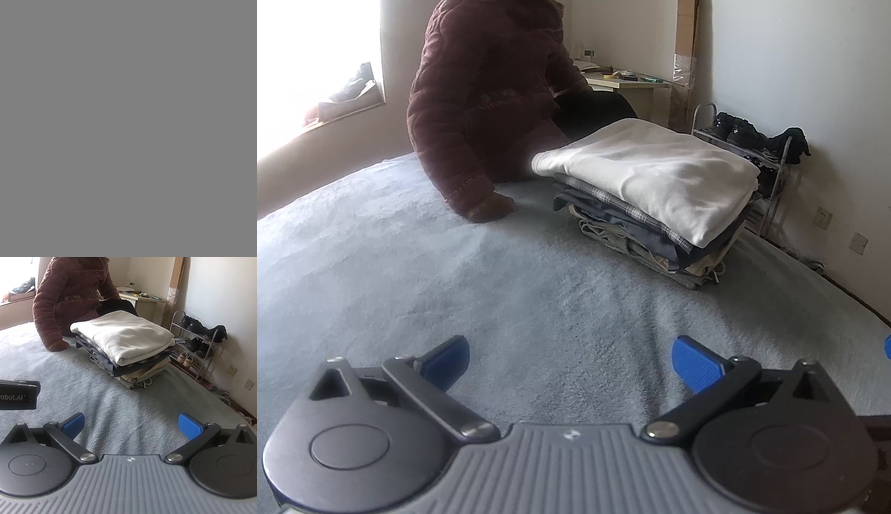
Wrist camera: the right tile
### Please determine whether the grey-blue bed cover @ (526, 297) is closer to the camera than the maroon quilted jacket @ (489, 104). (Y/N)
Y.

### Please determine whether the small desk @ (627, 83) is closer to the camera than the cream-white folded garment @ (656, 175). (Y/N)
N.

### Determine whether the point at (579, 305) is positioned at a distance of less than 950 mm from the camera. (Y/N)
Y.

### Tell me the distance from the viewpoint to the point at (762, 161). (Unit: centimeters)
Depth: 102 cm.

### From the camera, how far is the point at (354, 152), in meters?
Around 1.22 m.

